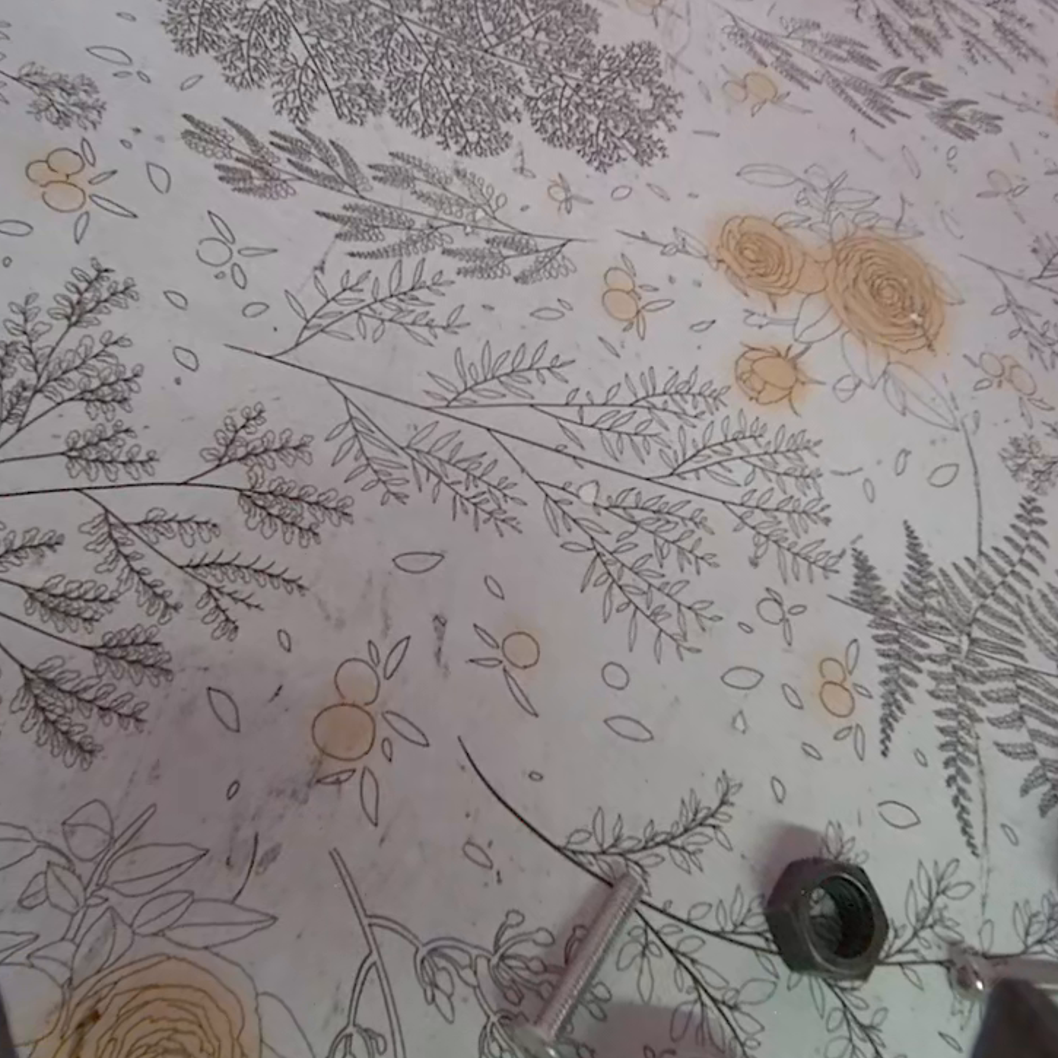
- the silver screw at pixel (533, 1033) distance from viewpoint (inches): 7.2
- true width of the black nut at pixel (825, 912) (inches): 1.0
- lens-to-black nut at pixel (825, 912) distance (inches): 8.2
